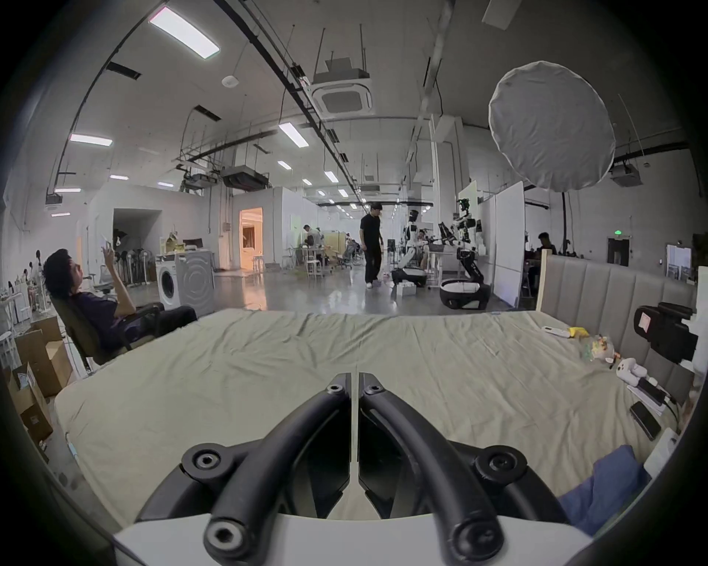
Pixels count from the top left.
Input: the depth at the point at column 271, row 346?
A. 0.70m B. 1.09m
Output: A.
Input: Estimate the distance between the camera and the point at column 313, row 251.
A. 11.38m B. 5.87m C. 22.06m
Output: B.
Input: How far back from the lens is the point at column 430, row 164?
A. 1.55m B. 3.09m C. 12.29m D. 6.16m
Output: D.
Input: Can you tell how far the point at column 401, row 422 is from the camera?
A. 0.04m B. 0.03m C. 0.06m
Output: C.
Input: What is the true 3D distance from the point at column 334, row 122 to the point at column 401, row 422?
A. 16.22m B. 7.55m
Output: B.
